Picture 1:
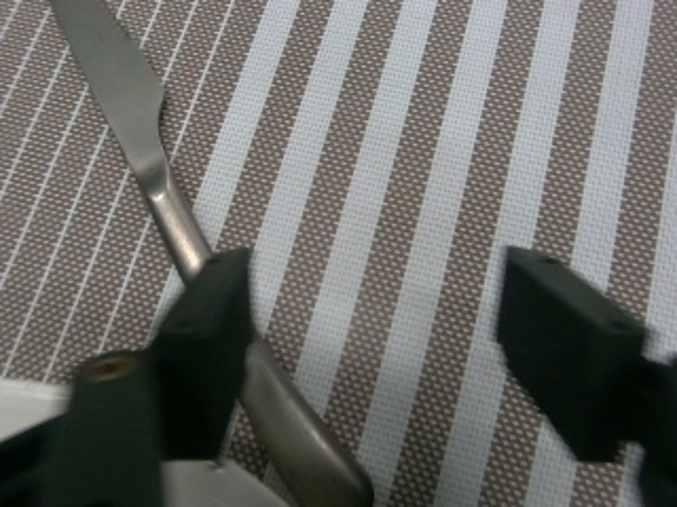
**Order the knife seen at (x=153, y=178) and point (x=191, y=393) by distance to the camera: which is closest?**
point (x=191, y=393)

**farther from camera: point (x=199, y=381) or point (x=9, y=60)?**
point (x=9, y=60)

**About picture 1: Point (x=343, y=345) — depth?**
13 cm

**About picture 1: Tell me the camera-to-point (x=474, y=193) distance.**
14 cm

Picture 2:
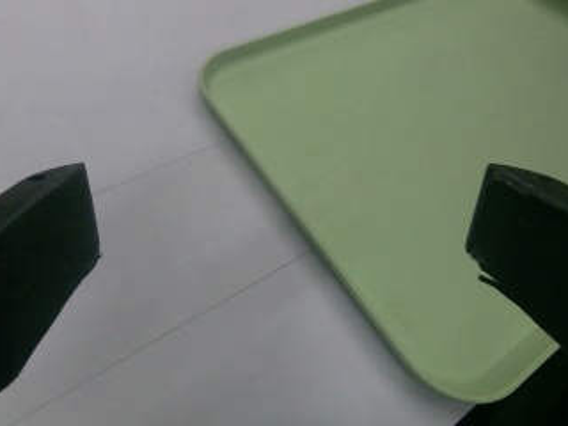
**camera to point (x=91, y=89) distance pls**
25 cm

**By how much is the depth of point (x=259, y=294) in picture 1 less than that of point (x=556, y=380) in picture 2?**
7 cm

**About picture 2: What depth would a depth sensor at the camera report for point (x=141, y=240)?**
20 cm

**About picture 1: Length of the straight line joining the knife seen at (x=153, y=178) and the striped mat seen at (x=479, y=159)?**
10 cm

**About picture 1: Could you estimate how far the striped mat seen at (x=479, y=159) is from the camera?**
14 cm

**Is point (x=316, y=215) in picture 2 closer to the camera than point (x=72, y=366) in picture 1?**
nope

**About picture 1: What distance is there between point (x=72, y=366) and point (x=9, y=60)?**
11 cm

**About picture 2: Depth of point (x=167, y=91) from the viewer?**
26 cm

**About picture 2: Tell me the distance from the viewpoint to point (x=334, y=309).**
20 cm

